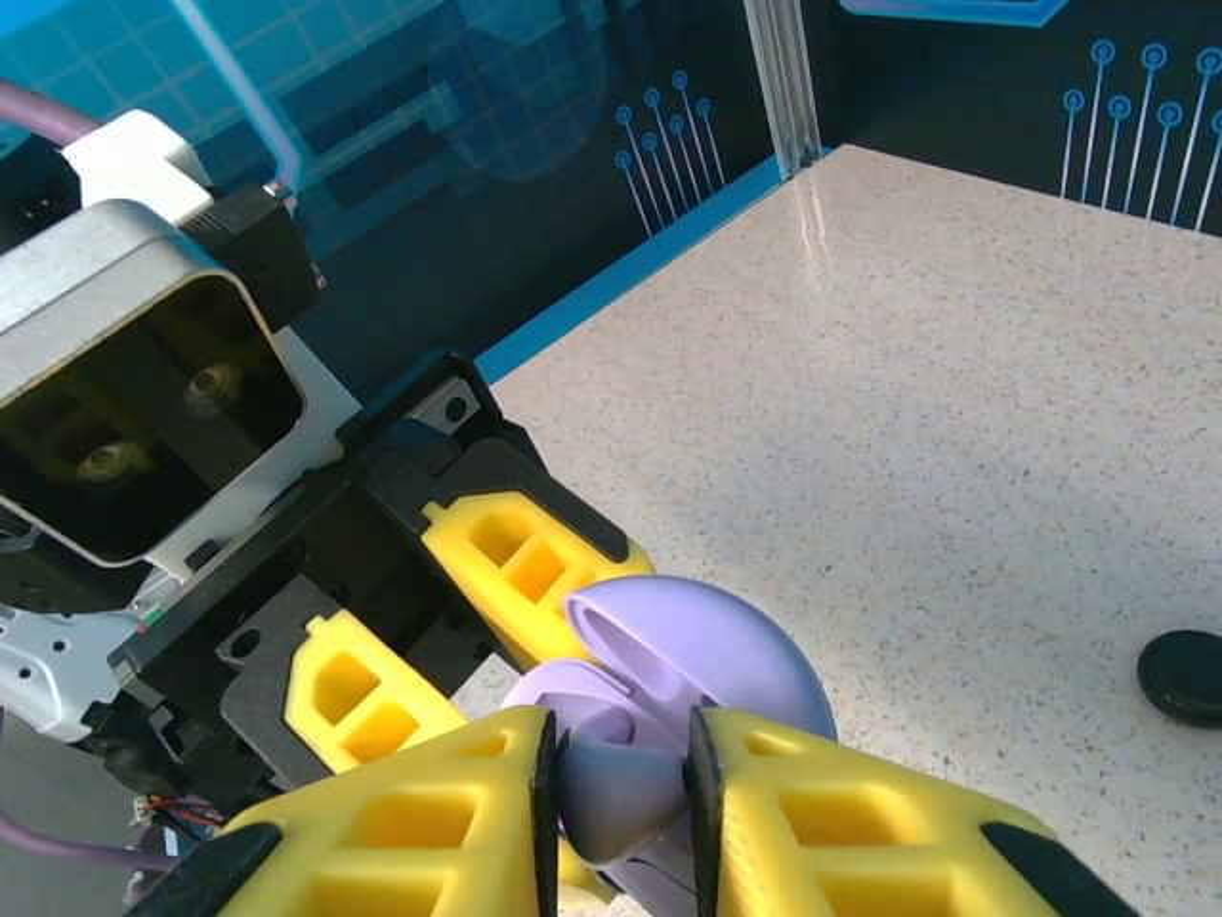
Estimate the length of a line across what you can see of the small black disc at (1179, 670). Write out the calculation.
Actual size ≈ 4.4 cm
Edges: (1179, 631), (1179, 721)
Size in the image = 721 - 631 = 90 px
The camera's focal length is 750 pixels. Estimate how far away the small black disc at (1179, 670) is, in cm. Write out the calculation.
Distance = focal length · actual size / size in the image = 750 · 4.4 / 90 = 36.7 cm
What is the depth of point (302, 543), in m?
0.15
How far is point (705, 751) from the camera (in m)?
0.08
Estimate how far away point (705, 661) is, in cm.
10.3
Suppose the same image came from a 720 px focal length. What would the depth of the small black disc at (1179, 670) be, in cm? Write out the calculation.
Distance = focal length · actual size / size in the image = 720 · 4.4 / 90 = 35.2 cm
